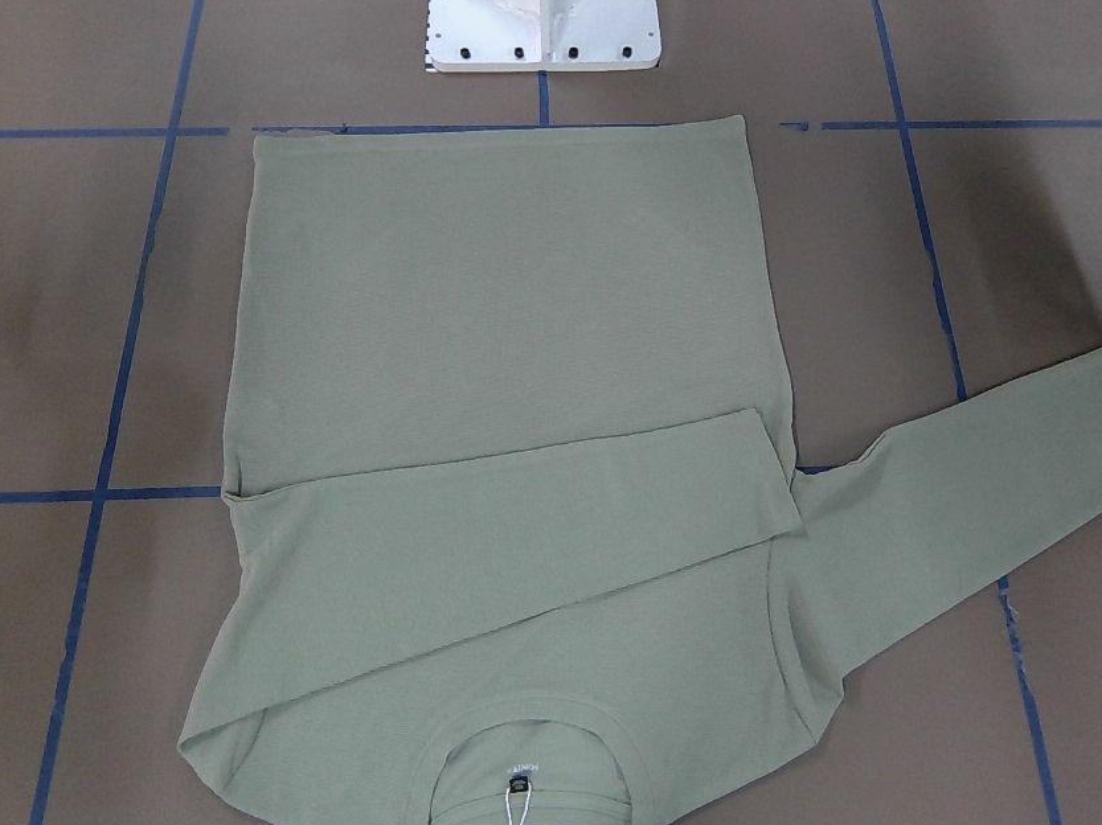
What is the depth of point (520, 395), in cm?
86.6
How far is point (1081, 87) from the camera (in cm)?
106.4
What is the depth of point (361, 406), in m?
0.853
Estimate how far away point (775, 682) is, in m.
0.761
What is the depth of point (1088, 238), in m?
0.973
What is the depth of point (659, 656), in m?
0.774
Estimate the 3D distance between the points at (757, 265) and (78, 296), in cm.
67.0
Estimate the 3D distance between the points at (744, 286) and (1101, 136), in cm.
46.3
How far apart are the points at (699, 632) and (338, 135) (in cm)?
63.4
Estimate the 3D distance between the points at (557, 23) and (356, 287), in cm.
38.4
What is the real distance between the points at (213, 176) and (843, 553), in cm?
73.8
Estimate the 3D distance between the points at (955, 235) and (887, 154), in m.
0.121
